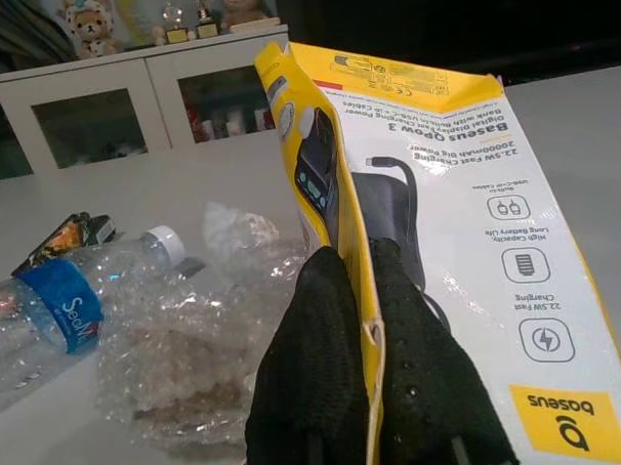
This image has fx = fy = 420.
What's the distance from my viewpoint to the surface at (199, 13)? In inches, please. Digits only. 49.8
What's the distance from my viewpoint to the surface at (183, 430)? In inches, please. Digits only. 6.1
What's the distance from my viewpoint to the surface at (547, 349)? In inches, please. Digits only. 4.1
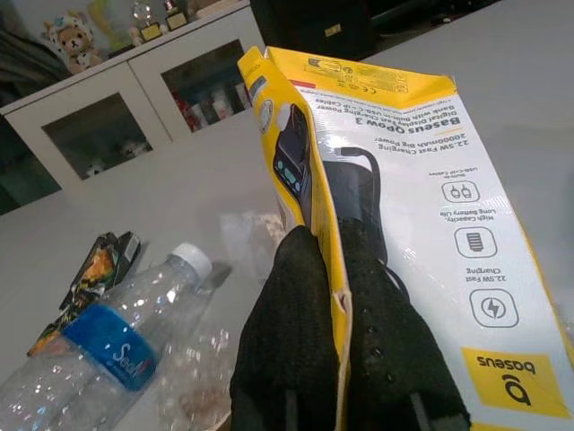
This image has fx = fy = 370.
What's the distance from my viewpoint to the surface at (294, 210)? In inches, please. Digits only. 4.6
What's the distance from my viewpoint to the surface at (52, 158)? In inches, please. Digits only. 41.1
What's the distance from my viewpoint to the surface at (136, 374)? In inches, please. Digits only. 7.8
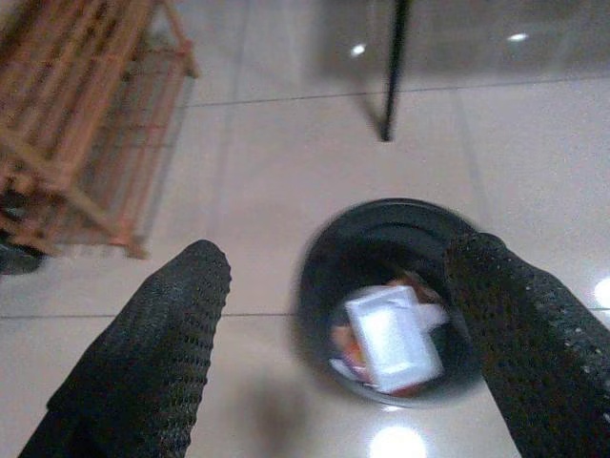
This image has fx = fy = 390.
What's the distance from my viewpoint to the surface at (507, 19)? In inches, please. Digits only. 40.9
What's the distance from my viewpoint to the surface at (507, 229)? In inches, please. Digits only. 30.0
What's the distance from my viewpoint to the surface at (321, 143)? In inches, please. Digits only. 34.9
